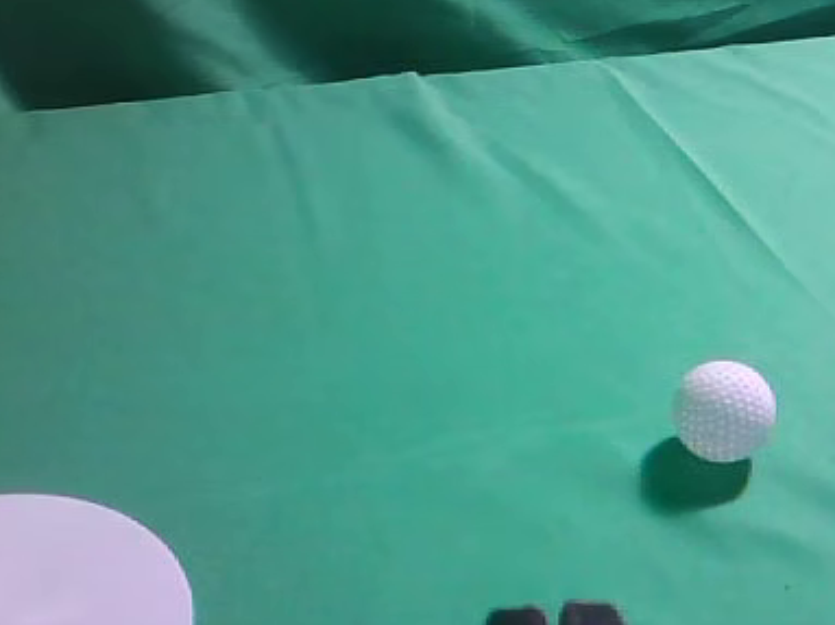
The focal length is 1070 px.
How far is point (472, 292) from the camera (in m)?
0.507
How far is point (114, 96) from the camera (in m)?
0.667
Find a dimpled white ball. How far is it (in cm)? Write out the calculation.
Location: (727, 408)
Edges: (674, 412), (775, 412)
Apparent size = 775 - 674 = 101 px
Physical size ≈ 3.7 cm
Depth = focal length * physical size / apparent size = 1070 * 3.7 / 101 = 39.2 cm
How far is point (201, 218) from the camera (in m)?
0.548
